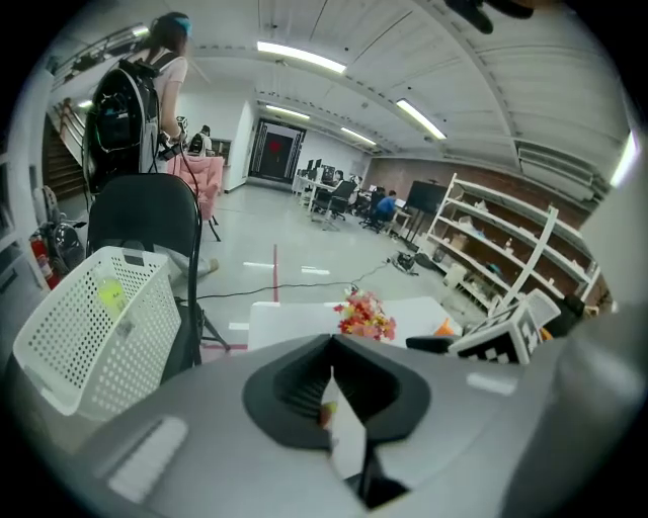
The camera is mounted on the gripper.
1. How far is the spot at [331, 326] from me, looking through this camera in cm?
48
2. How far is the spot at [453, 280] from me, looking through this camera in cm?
219
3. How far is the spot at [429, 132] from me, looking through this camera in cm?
233
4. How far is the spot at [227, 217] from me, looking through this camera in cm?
202
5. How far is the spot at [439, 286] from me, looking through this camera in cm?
213
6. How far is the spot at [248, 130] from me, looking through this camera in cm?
325
